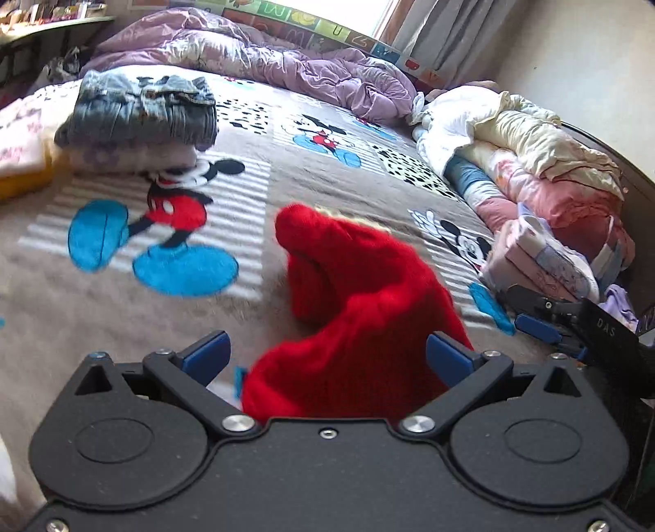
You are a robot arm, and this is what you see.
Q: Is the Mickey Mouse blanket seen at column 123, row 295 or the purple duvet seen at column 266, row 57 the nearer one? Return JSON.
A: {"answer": "Mickey Mouse blanket"}
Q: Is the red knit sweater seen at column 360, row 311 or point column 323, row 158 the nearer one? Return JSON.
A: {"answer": "red knit sweater seen at column 360, row 311"}
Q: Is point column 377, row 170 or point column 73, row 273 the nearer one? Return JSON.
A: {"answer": "point column 73, row 273"}
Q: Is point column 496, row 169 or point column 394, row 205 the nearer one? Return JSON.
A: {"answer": "point column 394, row 205"}
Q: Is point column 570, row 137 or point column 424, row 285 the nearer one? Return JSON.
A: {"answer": "point column 424, row 285"}
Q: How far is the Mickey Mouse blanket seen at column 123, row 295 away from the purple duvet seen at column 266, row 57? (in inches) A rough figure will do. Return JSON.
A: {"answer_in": 54}
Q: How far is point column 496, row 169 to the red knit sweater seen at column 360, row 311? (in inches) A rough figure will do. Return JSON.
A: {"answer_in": 35}
